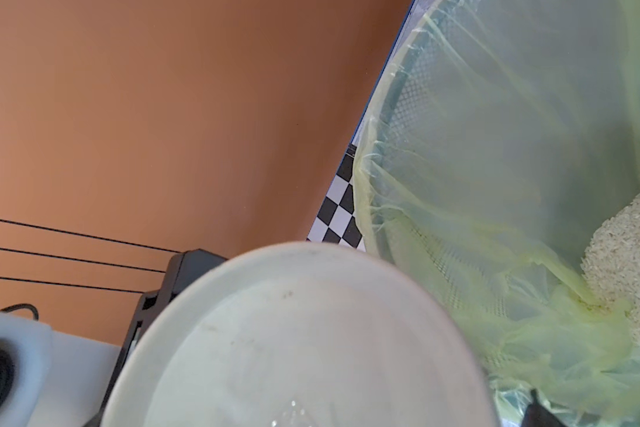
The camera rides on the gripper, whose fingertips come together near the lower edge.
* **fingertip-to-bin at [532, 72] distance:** 0.255 metres
